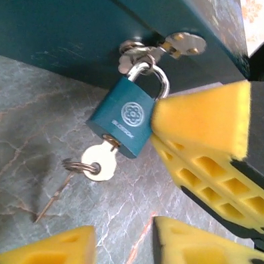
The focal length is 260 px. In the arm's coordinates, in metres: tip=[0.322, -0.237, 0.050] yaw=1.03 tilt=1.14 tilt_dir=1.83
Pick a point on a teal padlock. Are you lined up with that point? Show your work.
Teal padlock: pixel (127, 116)
Where the gripper would land if lowered vertically: (49, 226)
Error right in the image: about 0.000 m
Error up in the image: about 0.043 m
Image right, in the arm's axes = (cos(yaw), sin(yaw)) = (cos(1.03), sin(1.03)) = (0.515, 0.857)
Image up, in the arm's axes = (-sin(yaw), cos(yaw)) = (-0.857, 0.515)
Move = error right * image right + error up * image up = 0.000 * (0.515, 0.857) + 0.043 * (-0.857, 0.515) = (-0.037, 0.022) m
Goal = tip + move = (0.322, -0.237) + (-0.037, 0.022) = (0.285, -0.215) m
Length of the move = sqrt((-0.037)^2 + 0.022^2) = 0.043 m
Lined up (within 0.02 m)? 0.043 >= 0.02, so no
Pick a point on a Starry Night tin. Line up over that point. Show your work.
Starry Night tin: pixel (43, 19)
Where the gripper would land if lowered vertically: (49, 226)
Error right in the image: about -0.036 m
Error up in the image: about 0.068 m
Image right, in the arm's axes = (cos(yaw), sin(yaw)) = (cos(1.03), sin(1.03)) = (0.515, 0.857)
Image up, in the arm's axes = (-sin(yaw), cos(yaw)) = (-0.857, 0.515)
Move = error right * image right + error up * image up = -0.036 * (0.515, 0.857) + 0.068 * (-0.857, 0.515) = (-0.077, 0.004) m
Goal = tip + move = (0.322, -0.237) + (-0.077, 0.004) = (0.245, -0.233) m
Length of the move = sqrt((-0.077)^2 + 0.004^2) = 0.077 m
Lined up already (within 0.02 m)? 0.077 >= 0.02, so no
